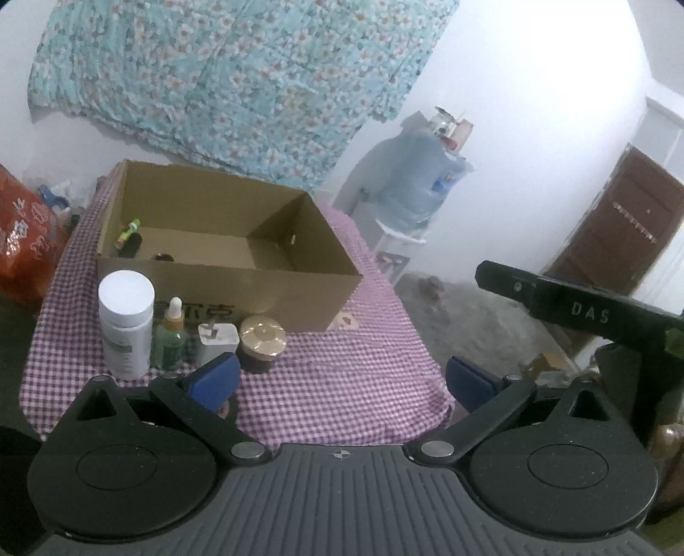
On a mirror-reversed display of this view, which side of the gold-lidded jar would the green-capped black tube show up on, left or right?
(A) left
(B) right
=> B
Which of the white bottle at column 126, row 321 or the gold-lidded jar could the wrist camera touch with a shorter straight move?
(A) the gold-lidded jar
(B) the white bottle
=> B
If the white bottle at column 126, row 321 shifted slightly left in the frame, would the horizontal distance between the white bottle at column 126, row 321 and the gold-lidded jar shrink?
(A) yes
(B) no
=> B
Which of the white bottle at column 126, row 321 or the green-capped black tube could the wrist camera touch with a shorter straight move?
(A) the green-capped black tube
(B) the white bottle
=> B
